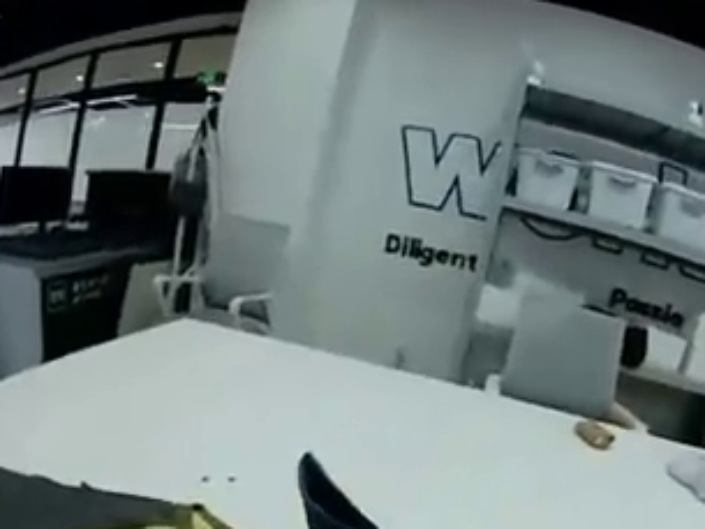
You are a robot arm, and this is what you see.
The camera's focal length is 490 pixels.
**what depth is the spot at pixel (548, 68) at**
roughly 2.43 metres

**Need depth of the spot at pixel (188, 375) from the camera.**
roughly 0.85 metres

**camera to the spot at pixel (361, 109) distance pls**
roughly 2.74 metres

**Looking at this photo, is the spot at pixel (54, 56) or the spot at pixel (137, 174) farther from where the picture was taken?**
the spot at pixel (54, 56)

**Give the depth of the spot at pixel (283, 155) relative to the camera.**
roughly 2.58 metres

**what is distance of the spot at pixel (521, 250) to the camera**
roughly 2.51 metres

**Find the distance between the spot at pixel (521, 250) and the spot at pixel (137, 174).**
roughly 2.73 metres

